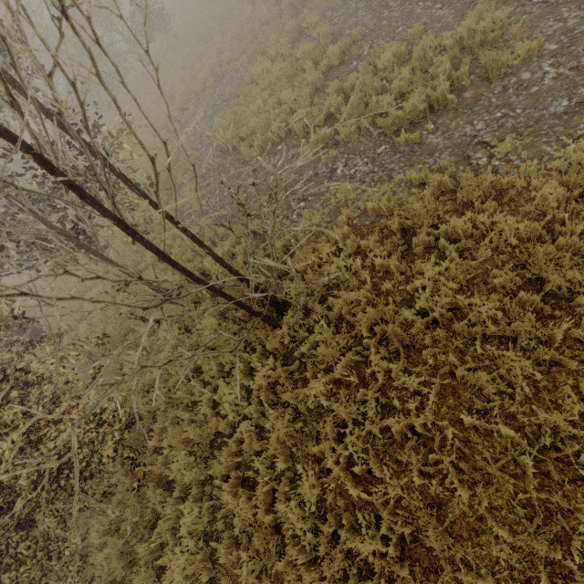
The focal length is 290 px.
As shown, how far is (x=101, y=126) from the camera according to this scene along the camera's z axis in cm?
687

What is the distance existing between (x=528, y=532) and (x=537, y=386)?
1.55m

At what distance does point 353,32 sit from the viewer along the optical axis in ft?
31.7

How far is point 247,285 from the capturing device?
5434mm

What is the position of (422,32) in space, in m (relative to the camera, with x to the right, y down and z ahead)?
(3.54, -7.02, 7.89)

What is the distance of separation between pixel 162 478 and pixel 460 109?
31.3 feet

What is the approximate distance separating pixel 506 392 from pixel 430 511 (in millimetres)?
1718

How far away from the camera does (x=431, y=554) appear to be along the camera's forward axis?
337cm

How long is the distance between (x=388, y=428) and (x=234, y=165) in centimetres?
925

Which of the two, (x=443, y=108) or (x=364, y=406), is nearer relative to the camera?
(x=364, y=406)

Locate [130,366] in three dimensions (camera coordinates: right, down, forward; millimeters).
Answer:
(-3863, 1774, 6965)

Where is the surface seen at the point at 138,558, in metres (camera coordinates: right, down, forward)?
(-2.62, 4.56, 4.98)

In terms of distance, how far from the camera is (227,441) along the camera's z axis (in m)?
5.02

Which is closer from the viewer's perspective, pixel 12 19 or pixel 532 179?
pixel 12 19

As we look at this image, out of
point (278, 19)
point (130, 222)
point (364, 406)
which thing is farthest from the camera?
point (278, 19)

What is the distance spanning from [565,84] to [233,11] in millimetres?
21091

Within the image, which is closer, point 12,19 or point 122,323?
point 12,19

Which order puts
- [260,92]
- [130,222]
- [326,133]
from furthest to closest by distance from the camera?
1. [260,92]
2. [326,133]
3. [130,222]

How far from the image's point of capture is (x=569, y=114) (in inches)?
193

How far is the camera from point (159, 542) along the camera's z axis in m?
4.93

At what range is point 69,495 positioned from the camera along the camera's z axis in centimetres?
485

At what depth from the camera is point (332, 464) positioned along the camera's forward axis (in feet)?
13.2

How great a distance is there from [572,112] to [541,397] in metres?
4.80
